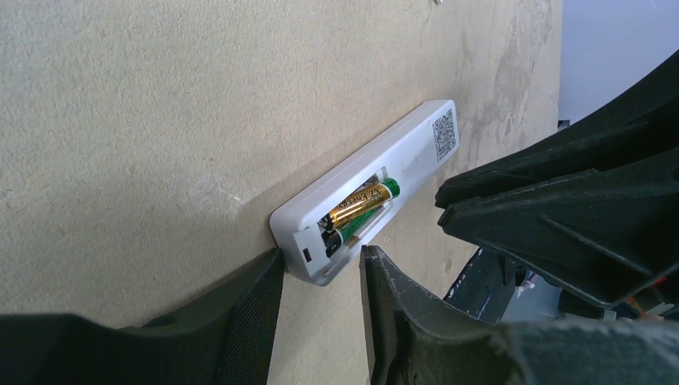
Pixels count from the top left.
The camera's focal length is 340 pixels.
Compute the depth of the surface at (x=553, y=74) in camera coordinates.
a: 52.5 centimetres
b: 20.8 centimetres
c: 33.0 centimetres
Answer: a
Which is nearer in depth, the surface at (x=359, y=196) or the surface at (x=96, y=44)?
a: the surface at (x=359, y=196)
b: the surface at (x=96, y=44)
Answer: b
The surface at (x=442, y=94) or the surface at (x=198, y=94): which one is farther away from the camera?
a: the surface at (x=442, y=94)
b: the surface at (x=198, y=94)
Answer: a
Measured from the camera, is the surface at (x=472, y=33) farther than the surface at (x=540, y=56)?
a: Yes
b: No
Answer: b
